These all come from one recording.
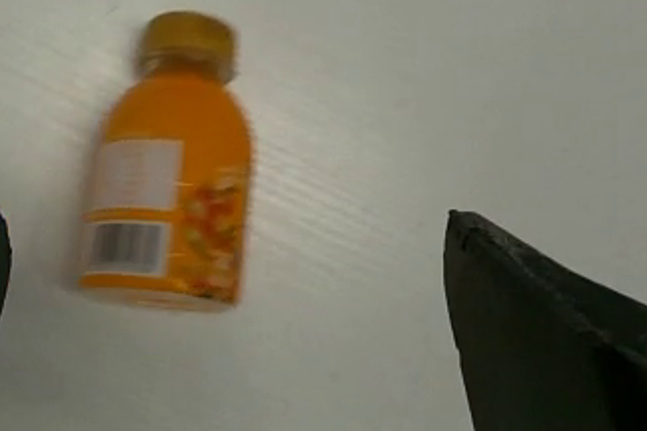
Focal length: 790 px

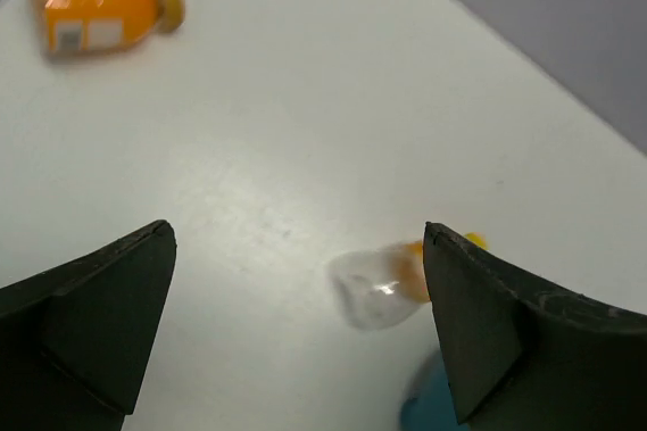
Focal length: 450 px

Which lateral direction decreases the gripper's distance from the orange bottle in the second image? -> left
